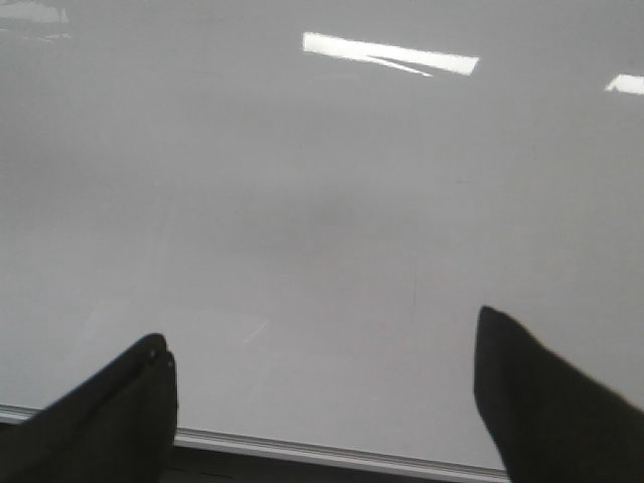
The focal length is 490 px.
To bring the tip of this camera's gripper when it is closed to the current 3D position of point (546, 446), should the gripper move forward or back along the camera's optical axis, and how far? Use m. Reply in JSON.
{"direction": "back", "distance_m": 0.031}

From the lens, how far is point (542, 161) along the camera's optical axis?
1.167ft

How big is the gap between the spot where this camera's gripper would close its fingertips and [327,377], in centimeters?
31.1

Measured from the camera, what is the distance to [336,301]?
0.393 metres

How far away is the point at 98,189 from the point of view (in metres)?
0.373

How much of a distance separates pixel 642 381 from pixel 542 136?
223mm

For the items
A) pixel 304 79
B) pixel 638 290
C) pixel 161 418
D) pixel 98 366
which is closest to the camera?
pixel 161 418

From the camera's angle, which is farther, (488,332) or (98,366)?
(98,366)

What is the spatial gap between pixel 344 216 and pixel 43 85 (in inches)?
9.22

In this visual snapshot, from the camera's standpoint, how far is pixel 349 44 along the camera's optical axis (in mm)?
338

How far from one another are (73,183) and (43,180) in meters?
0.023

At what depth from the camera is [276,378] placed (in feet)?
1.368

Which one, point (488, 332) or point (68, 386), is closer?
point (488, 332)

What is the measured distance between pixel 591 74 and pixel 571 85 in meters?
0.014

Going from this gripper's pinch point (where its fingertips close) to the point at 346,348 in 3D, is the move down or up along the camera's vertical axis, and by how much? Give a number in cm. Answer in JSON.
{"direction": "down", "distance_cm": 6.5}

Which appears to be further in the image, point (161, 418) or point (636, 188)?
point (636, 188)

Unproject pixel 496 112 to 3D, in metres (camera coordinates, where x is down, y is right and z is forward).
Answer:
(-0.082, 0.124, 0.347)

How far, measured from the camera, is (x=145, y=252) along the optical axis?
1.270 feet

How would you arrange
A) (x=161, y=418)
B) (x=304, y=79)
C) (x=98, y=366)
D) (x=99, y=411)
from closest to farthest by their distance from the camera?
1. (x=99, y=411)
2. (x=161, y=418)
3. (x=304, y=79)
4. (x=98, y=366)

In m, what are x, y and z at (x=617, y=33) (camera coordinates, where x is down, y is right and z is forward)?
(-0.129, 0.197, 0.329)

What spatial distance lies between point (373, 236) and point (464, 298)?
0.287ft

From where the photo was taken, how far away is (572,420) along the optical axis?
0.077 m

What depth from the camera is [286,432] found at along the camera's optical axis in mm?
432

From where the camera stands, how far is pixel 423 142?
354mm

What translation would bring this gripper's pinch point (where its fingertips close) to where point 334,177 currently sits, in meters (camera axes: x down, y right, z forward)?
(-0.070, 0.008, 0.247)

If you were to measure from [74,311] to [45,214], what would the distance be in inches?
3.24

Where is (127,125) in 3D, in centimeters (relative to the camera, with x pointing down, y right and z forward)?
(-7.6, -13.8, 36.0)
